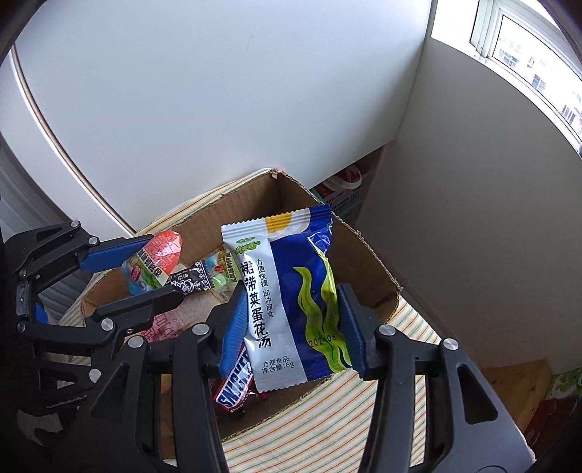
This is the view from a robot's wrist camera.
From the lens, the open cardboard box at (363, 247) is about 6.6 inches away.
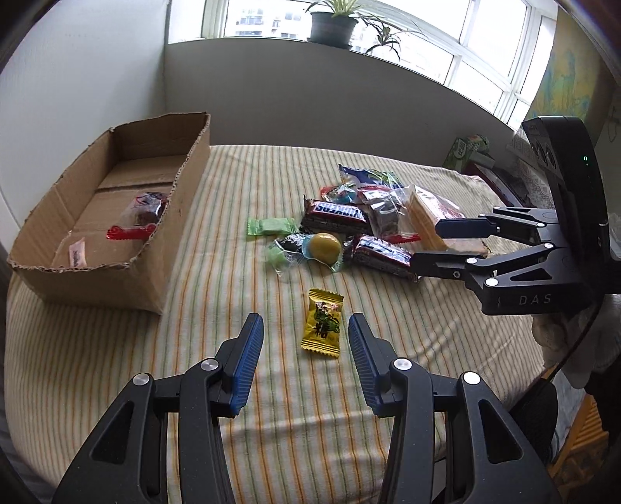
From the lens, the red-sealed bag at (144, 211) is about 6.1 inches away.
